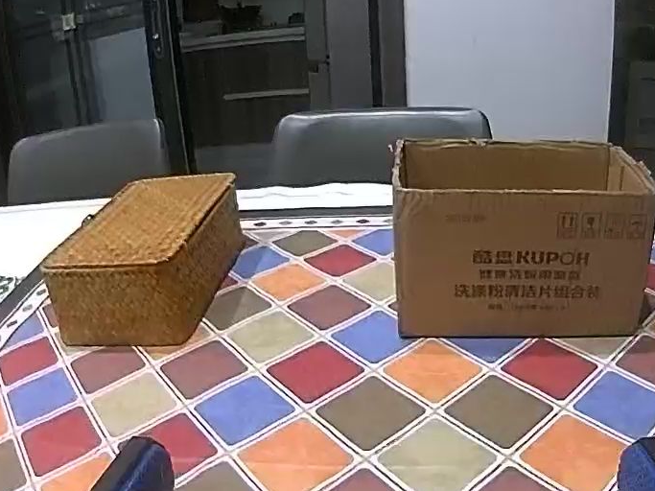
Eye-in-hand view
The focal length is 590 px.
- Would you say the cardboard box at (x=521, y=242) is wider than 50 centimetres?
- no
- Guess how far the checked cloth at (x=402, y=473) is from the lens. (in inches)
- 16.0 inches
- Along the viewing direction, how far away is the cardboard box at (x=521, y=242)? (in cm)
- 49.4 centimetres
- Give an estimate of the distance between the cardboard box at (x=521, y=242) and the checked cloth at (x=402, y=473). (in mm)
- 217 millimetres
